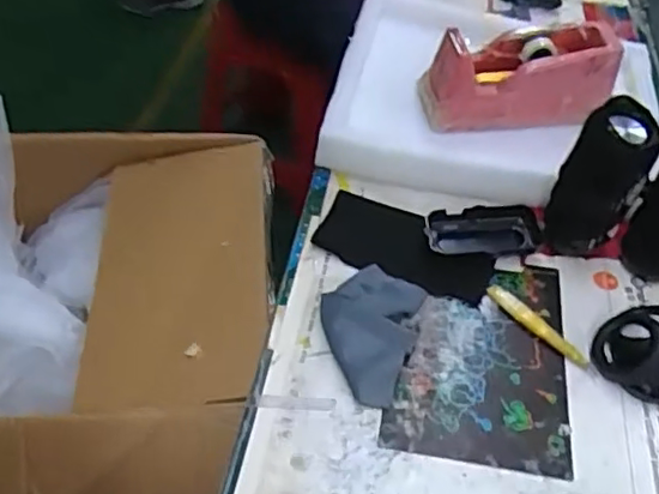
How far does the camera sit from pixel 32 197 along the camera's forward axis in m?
0.927

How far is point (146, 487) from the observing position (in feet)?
1.966

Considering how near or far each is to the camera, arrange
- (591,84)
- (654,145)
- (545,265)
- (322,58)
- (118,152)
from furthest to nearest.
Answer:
(322,58) → (118,152) → (591,84) → (545,265) → (654,145)

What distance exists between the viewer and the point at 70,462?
59.8 cm

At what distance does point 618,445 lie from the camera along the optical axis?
540 millimetres

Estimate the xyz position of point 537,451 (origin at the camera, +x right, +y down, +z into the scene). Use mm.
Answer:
(157, 154, 537)

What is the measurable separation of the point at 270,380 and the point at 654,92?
2.017 feet

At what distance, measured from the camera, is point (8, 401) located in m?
0.671

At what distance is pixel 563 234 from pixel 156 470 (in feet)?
1.392

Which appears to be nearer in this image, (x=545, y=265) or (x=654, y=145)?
(x=654, y=145)

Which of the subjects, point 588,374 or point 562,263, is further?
point 562,263

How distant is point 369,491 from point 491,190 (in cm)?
33.5

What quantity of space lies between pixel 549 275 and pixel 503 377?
130mm

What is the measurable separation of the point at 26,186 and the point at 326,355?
0.538 m

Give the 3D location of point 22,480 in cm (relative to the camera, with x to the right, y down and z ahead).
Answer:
(-25.4, 19.3, 59.3)

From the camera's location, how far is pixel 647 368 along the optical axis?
568 millimetres

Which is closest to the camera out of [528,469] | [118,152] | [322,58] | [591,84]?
[528,469]

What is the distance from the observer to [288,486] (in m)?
0.518

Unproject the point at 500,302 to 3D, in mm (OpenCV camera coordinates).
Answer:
(152, 50, 633)

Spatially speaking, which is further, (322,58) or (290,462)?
(322,58)

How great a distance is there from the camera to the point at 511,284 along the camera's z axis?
0.653 meters

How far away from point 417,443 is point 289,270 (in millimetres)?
207

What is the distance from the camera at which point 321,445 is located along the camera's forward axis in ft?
1.764
